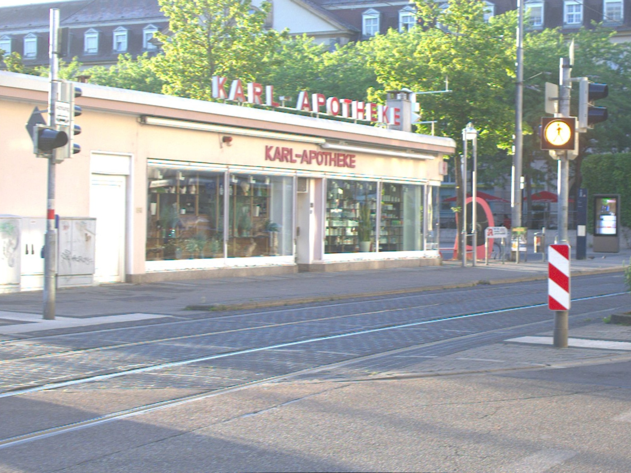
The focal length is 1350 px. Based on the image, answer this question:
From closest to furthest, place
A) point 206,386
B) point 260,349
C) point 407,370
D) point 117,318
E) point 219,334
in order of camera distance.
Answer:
point 206,386
point 407,370
point 260,349
point 219,334
point 117,318

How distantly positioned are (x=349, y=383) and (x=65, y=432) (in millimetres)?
3239

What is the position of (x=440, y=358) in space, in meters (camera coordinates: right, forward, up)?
(1.24, 13.44, -1.20)

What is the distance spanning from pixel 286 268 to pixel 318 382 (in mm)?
22387

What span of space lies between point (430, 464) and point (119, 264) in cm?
2085

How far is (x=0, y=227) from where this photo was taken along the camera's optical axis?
24002mm

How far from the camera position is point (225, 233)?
31.8 m

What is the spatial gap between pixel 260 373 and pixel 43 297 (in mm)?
10584

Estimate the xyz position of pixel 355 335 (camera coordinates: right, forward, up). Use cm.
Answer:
(48, 1613, -118)

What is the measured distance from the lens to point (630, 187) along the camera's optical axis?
70.4 meters

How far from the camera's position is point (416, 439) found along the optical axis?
347 inches

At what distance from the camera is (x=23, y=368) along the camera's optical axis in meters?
12.2

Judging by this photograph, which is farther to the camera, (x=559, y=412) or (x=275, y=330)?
(x=275, y=330)

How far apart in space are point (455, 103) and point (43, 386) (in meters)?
38.1

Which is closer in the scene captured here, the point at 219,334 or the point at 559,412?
the point at 559,412

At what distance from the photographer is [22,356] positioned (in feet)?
44.1

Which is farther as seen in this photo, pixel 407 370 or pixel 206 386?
pixel 407 370

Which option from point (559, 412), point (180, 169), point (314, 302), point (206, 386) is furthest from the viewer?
point (180, 169)

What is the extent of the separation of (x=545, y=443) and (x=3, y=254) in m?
16.8

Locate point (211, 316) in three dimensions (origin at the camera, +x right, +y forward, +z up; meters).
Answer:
(-1.47, 19.15, -1.13)

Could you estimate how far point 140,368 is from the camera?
494 inches

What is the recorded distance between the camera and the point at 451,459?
8113mm

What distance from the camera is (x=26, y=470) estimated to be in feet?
24.4
